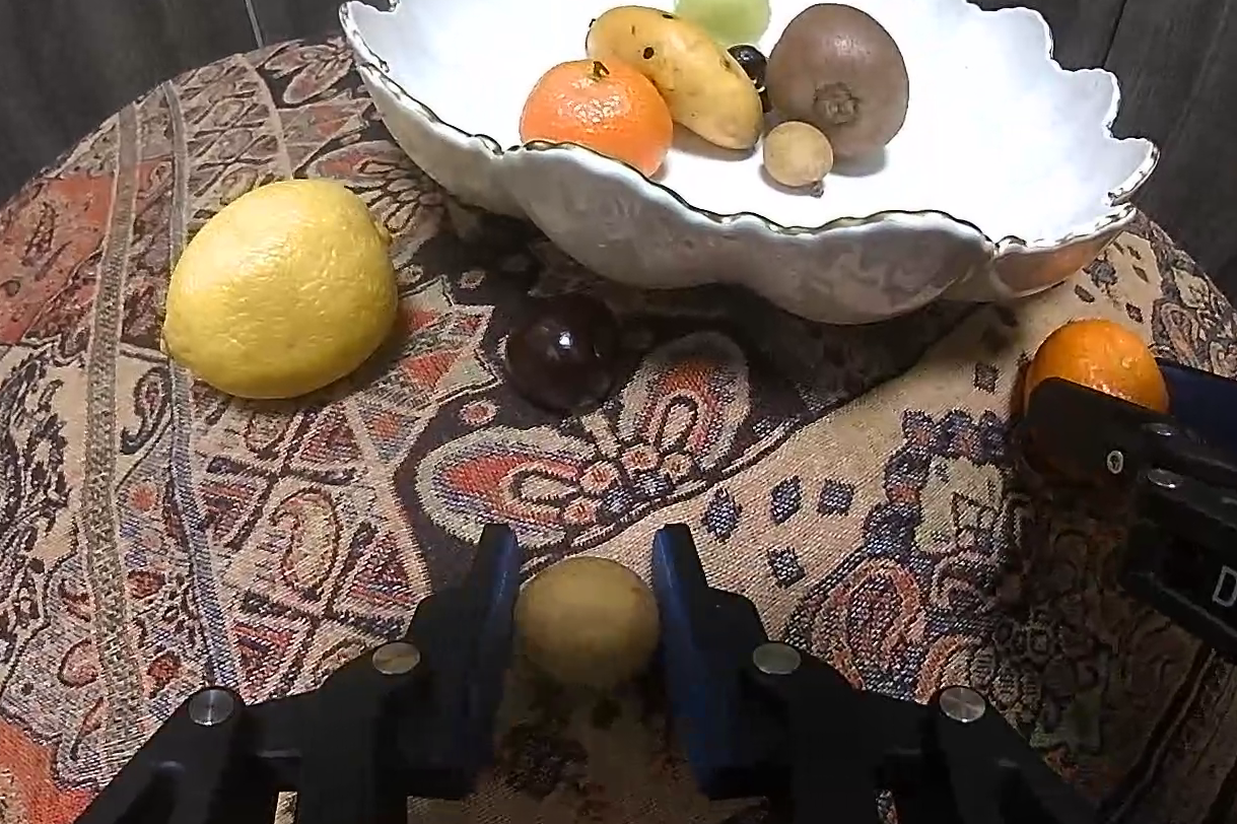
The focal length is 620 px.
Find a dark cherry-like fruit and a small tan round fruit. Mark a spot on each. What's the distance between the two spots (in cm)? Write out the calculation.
Dark cherry-like fruit: at (560, 356), depth: about 14.3 cm
Small tan round fruit: at (589, 622), depth: about 10.2 cm
Difference in the image plane: about 4.8 cm
Depth difference = 14.3 - 10.2 = 4.1 cm
Straight-line distance = sqrt(difference in the image plane^2 + depth difference^2) = sqrt(4.8^2 + 4.1^2) = 6.3 cm
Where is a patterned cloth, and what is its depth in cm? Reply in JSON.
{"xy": [97, 539], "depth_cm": 12.7}
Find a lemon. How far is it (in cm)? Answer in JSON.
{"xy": [284, 296], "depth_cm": 12.8}
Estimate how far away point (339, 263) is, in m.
0.133
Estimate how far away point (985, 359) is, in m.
0.160
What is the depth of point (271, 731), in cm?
6.4
